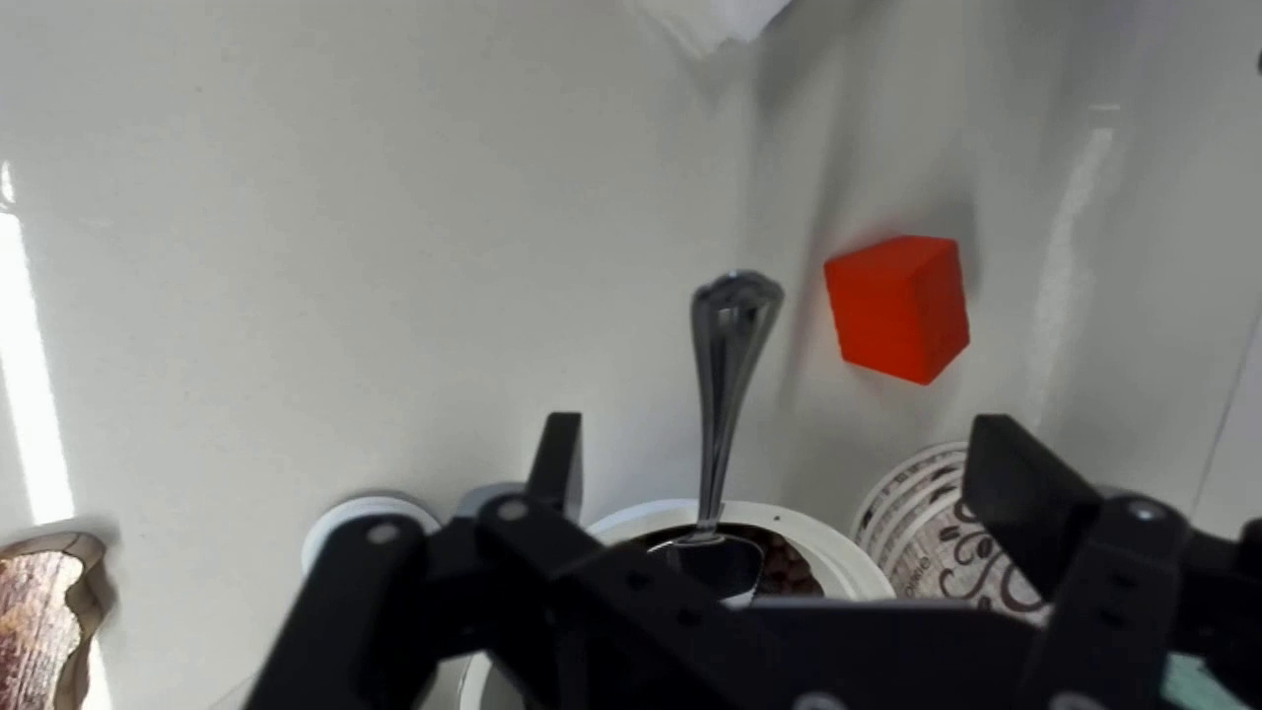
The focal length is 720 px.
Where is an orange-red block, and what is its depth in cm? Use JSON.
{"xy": [895, 282], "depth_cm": 23.0}
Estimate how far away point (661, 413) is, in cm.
26.8
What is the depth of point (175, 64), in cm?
20.6
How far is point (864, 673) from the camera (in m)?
0.083
